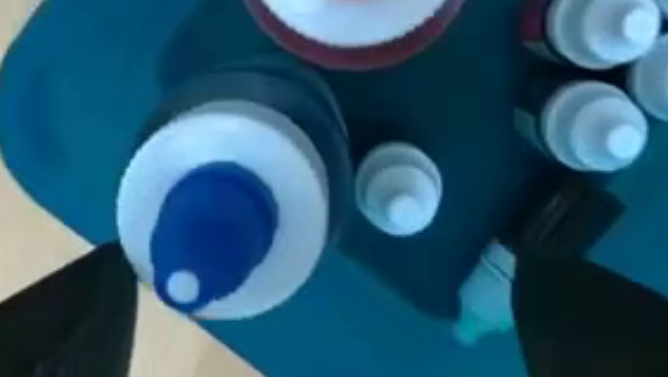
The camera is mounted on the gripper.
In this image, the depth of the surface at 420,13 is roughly 0.086 m.
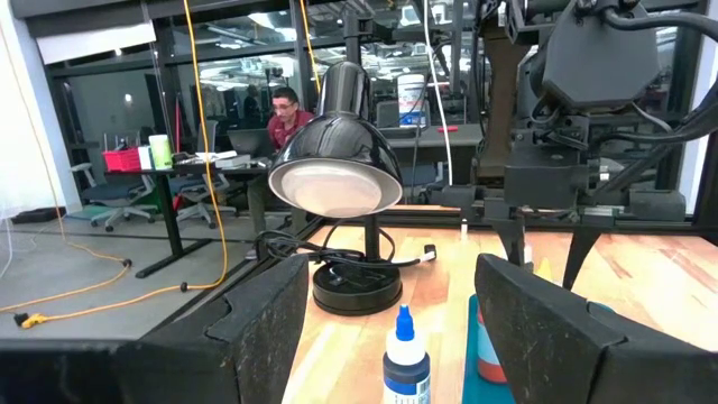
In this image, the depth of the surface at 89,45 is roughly 3.636 m.
